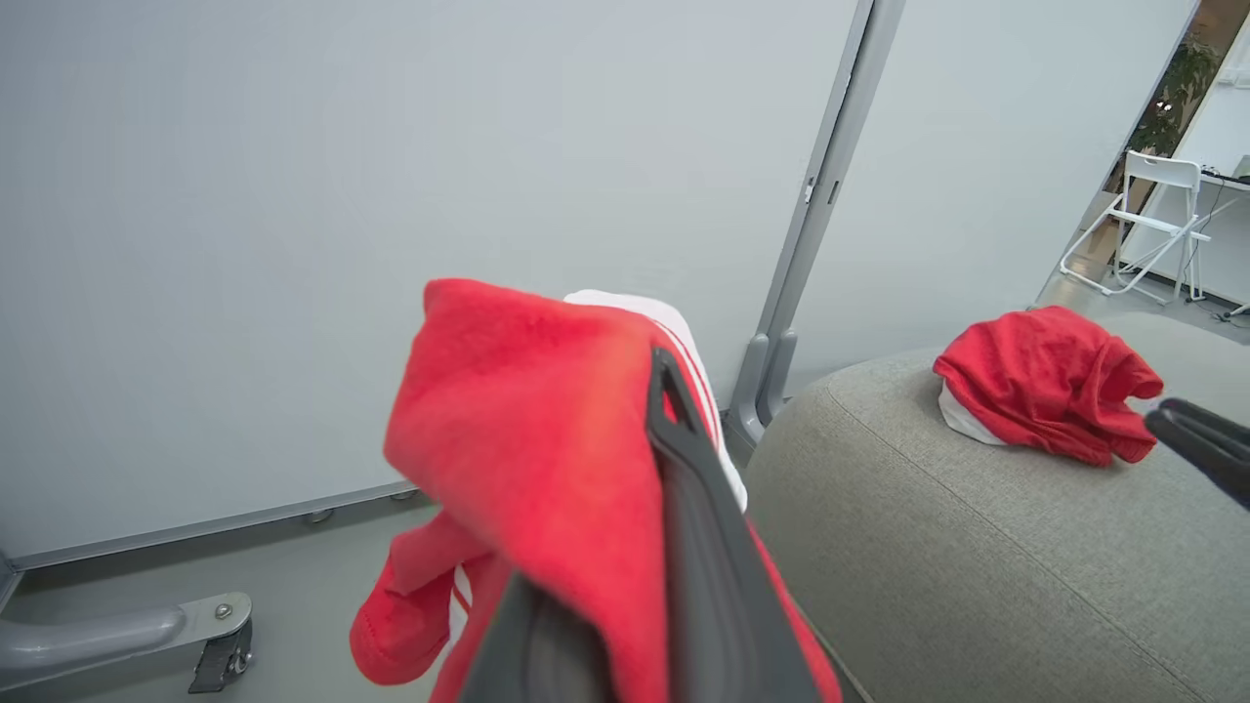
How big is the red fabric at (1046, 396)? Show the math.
Physical size ≈ 12.6 cm
Endpoints: (1034, 447), (1068, 309)
Size in pixels = √((1068 − 1034)² + (447 − 309)²) = 142 px
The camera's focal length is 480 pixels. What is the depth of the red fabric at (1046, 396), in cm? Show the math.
Distance from the camera = focal length × physical size / size in pixels = 480 × 12.6 / 142 = 42.6 cm
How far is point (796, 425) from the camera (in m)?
0.516
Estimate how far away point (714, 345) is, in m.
0.760
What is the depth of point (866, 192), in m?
0.747
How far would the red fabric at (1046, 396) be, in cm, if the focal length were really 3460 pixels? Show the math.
Distance from the camera = focal length × physical size / size in pixels = 3460 × 12.6 / 142 = 307.0 cm
